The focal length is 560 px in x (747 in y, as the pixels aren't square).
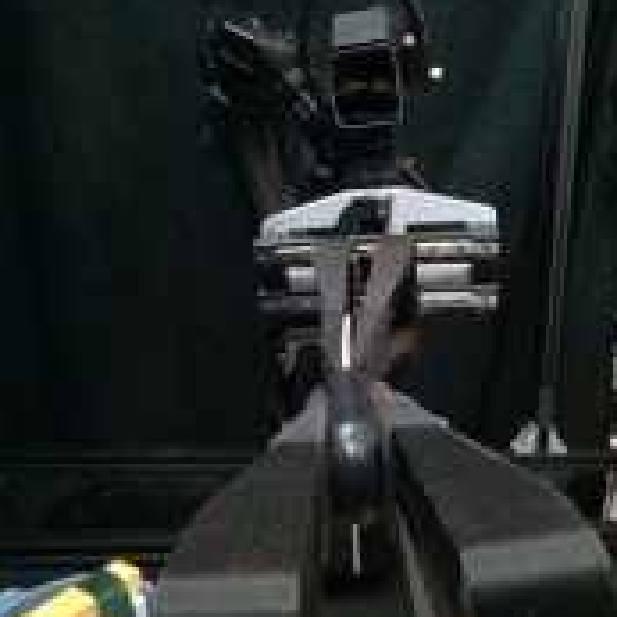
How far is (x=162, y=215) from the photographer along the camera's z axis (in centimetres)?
65.9

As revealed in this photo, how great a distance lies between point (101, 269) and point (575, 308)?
578 mm

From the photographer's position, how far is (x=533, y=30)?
0.661 meters

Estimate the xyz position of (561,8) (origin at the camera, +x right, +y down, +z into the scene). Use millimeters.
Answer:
(303, -270, 657)

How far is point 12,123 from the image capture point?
0.643 metres

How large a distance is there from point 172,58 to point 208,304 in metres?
0.214

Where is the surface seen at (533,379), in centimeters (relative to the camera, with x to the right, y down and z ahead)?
(28.4, 6.8, 68.9)

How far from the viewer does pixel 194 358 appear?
26.51 inches

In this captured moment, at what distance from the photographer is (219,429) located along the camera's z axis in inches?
26.83

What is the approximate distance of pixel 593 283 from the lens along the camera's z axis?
68.5 cm

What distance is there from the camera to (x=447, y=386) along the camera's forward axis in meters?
0.693

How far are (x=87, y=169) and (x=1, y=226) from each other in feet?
0.352

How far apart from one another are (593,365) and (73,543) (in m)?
0.613

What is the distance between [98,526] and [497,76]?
0.577 metres

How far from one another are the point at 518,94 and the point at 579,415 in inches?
12.40

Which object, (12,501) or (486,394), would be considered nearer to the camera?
(12,501)

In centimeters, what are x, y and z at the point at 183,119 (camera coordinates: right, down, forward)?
(-14.2, -16.2, 65.3)

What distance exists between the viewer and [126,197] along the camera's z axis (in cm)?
65.6

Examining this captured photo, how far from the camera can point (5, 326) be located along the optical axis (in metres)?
0.656
